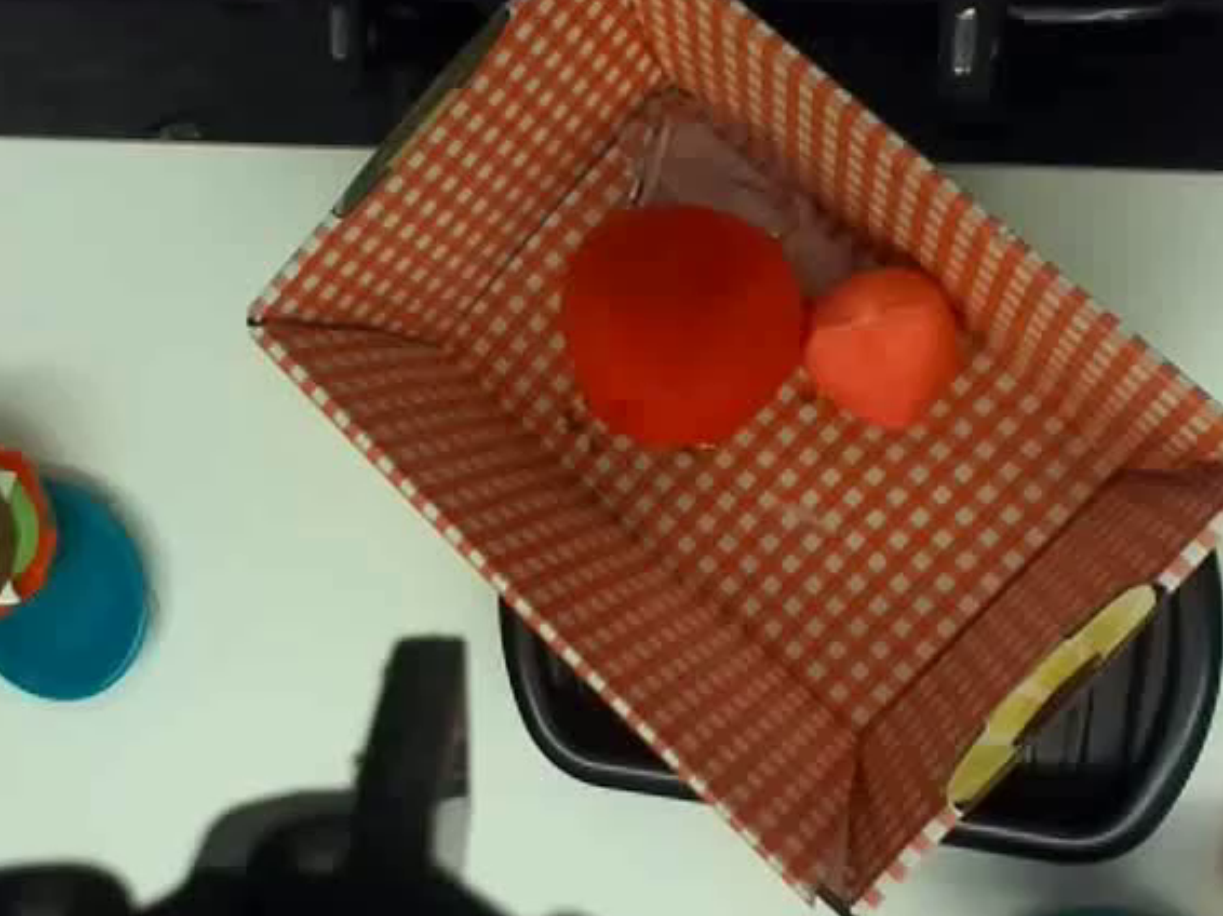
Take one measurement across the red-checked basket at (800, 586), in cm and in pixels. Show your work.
Real size ≈ 18.2 cm
Edge pixels: (548, 643), (943, 176)
Size in the image = sqrt((943 - 548)^2 + (643 - 176)^2) = 612 px
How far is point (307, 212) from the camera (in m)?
0.640
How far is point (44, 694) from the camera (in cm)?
70.6
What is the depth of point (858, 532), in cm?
55.6
